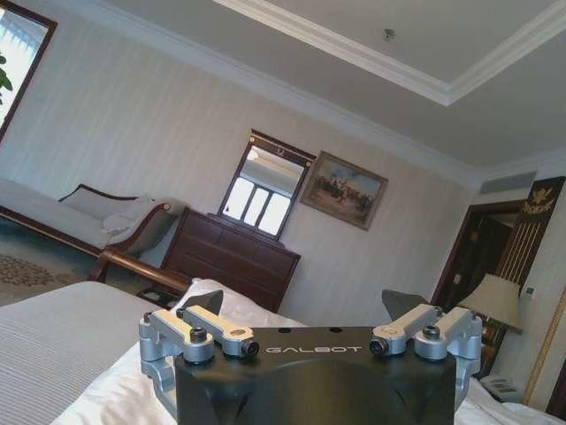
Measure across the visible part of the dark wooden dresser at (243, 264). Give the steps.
Physical span ~ 113.3 cm
Edges: (174, 236), (288, 283)
Span in the image = sqrt((288 - 174)**2 + (283 - 236)**2) = 123 px
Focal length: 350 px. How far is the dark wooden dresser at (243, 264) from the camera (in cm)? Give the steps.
Distance = focal length * physical span / span in the image = 350 * 113.3 / 123 = 322.4 cm
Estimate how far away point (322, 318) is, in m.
3.73
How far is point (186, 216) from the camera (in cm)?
321.1
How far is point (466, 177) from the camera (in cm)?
387.2
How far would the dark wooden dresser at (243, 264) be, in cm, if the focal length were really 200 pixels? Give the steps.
Distance = focal length * physical span / span in the image = 200 * 113.3 / 123 = 184.2 cm
